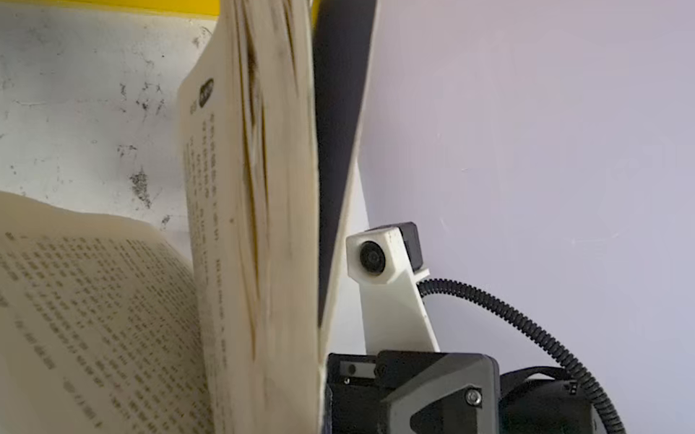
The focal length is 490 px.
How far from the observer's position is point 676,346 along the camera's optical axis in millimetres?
604

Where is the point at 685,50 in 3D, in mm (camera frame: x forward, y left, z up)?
(534, -338, 158)

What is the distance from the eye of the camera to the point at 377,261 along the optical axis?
1.040 ft

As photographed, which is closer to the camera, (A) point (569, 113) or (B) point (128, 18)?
(B) point (128, 18)

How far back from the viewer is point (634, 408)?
64.0cm

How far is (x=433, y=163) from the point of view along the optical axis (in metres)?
0.689

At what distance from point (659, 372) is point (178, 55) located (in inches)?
24.57

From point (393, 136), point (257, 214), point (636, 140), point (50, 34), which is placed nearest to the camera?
point (257, 214)

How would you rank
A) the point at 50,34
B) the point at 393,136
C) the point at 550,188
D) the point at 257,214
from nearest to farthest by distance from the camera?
the point at 257,214, the point at 50,34, the point at 550,188, the point at 393,136

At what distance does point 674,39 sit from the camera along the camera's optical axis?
1.760ft

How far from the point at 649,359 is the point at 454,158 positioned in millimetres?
314

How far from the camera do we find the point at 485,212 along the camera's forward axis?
67.2 centimetres

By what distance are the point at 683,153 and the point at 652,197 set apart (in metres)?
0.051

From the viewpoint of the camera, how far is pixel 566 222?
0.628 m

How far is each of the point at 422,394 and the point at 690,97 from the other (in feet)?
1.575

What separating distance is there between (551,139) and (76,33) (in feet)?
1.708

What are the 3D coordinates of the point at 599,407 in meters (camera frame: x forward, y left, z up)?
(0.286, -0.134, -0.097)

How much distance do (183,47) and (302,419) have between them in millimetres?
395

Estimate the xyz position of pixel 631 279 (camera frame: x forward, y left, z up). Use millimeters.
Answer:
(610, -322, -66)

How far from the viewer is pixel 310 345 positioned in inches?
3.52

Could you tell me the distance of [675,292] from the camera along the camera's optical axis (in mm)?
592

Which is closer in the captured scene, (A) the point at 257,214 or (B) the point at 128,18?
(A) the point at 257,214
